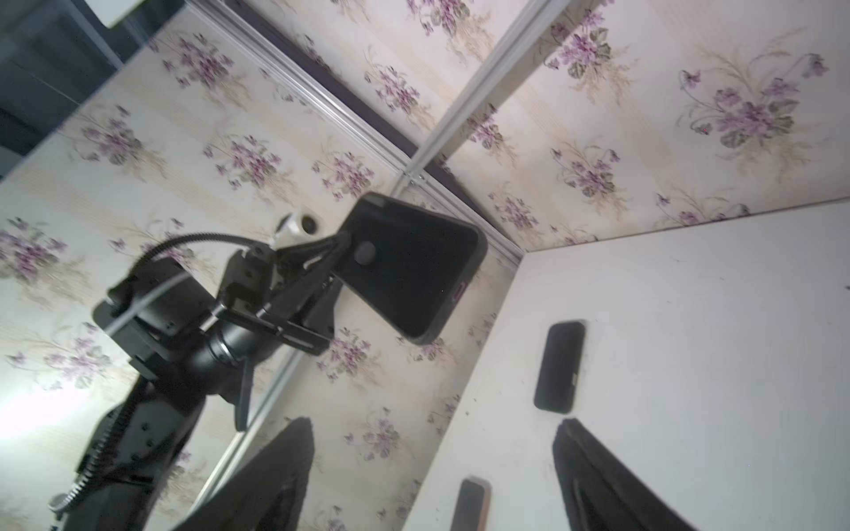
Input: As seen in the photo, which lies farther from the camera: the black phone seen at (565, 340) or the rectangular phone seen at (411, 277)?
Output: the black phone
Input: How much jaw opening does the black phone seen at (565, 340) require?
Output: 6 cm
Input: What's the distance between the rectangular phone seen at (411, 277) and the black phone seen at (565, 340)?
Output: 45 cm
